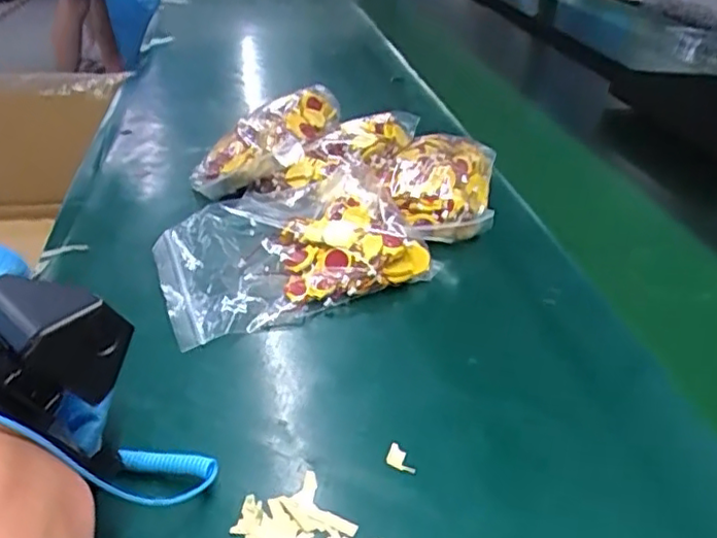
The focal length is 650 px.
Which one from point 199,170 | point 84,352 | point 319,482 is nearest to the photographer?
point 84,352

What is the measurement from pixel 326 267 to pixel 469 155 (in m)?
0.178

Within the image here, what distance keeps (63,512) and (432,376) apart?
199 millimetres

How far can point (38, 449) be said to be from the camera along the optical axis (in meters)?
0.212

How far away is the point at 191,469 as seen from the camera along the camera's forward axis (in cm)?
28.0

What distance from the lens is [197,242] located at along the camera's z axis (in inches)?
17.27

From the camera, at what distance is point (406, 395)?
0.336 m

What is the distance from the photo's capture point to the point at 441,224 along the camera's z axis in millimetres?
453

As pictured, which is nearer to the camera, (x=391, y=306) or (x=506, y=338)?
(x=506, y=338)

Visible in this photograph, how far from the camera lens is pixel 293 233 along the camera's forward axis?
0.435 m

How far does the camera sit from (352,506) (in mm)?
276

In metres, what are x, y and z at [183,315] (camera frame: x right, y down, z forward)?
(-0.103, 0.028, 0.383)

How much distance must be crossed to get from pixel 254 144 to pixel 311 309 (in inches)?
6.95

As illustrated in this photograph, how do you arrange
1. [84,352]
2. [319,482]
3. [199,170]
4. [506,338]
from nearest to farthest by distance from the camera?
[84,352], [319,482], [506,338], [199,170]

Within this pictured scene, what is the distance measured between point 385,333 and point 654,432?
15.2 centimetres

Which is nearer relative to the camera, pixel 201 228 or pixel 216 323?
pixel 216 323

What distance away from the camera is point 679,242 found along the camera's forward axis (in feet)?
1.573

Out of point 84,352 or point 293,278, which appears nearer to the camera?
point 84,352

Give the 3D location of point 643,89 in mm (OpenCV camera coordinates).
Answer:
(327, -206, 746)

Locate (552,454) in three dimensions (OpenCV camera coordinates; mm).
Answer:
(93, 89, 313)

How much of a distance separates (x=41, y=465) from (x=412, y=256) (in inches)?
10.37

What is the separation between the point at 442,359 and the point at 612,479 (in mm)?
103

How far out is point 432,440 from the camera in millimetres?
308
